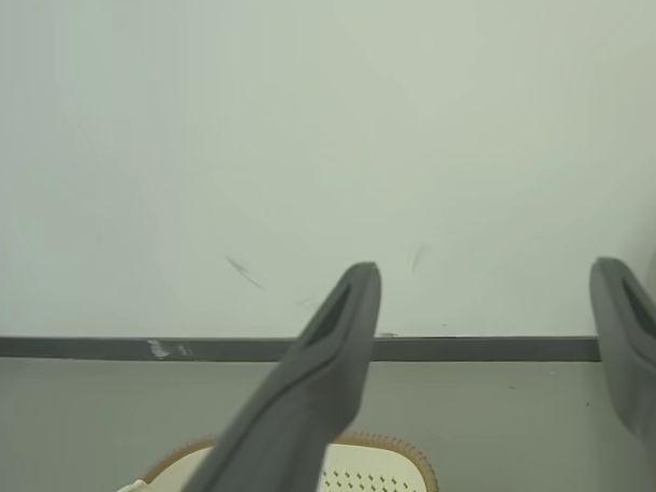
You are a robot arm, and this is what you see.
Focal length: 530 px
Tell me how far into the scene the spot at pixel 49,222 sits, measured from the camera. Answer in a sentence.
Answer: The spot at pixel 49,222 appears at a camera distance of 86.2 cm.
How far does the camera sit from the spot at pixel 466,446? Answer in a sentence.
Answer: The estimated depth of the spot at pixel 466,446 from the camera is 64.7 cm.
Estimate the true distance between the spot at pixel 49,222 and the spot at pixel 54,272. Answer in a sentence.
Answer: A straight line from the spot at pixel 49,222 to the spot at pixel 54,272 would be 9.7 cm long.
